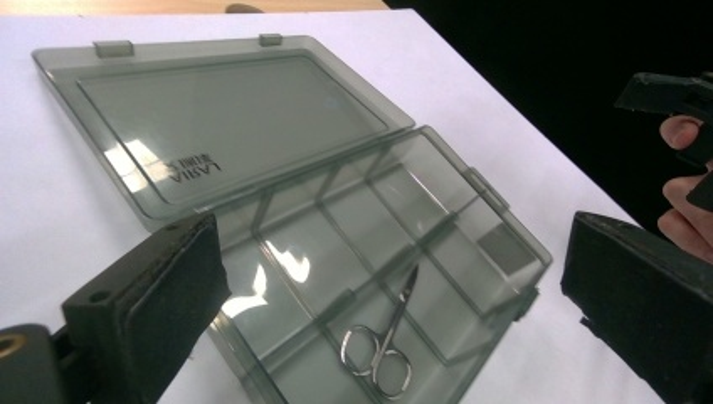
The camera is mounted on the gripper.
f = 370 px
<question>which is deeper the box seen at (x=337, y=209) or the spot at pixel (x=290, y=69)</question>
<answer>The spot at pixel (x=290, y=69).</answer>
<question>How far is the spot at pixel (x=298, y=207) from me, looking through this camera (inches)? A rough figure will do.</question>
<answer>About 9 inches.</answer>
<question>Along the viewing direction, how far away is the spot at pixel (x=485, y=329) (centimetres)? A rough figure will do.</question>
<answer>About 22 centimetres.</answer>
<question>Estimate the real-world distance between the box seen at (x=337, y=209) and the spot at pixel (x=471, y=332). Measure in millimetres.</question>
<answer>About 117 millimetres.</answer>
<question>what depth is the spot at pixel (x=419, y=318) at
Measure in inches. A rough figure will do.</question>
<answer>About 9 inches.</answer>
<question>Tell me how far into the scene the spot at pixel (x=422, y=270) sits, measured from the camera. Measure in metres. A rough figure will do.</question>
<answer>About 0.24 metres.</answer>
